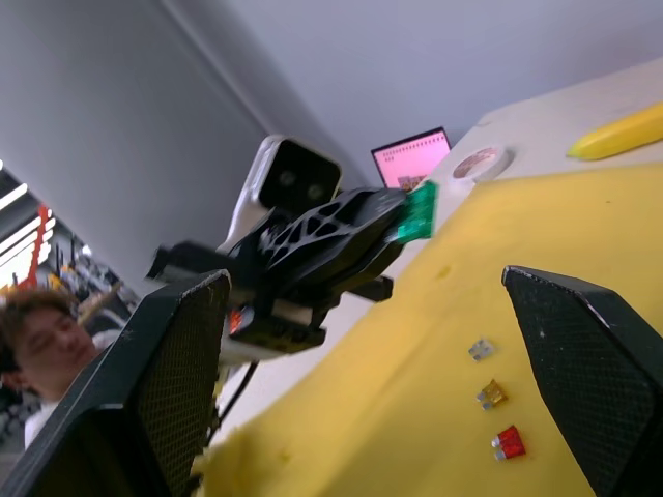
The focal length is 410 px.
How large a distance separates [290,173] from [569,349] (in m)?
0.171

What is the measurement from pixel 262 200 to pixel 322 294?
0.245 feet

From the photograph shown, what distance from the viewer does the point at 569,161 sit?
0.477 m

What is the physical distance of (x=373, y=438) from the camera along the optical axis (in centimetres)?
32.3

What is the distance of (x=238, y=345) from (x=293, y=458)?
0.764 ft

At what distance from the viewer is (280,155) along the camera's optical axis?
0.219 meters

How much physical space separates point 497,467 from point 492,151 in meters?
0.496

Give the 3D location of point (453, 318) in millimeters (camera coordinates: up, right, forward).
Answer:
(-68, 111, 376)

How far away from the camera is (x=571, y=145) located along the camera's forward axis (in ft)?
1.621

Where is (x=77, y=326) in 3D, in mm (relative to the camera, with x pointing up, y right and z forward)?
(-183, -577, 901)

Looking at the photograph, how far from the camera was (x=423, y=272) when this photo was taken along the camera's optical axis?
47.7 cm

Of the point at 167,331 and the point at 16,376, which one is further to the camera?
the point at 16,376

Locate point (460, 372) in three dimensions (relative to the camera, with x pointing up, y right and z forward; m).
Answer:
(-0.100, 0.100, 0.318)

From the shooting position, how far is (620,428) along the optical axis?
6.4 centimetres

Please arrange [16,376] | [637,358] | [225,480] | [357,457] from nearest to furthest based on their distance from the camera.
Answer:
[637,358]
[357,457]
[225,480]
[16,376]

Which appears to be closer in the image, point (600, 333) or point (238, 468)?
point (600, 333)

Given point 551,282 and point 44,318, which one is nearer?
point 551,282

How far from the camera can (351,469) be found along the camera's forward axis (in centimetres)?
31.1

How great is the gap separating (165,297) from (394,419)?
0.293 meters

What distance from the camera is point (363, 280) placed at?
15.2 centimetres

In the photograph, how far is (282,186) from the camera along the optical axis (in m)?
0.222

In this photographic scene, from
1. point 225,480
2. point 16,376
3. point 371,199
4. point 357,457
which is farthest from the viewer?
point 16,376

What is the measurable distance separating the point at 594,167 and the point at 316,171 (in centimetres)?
35.9
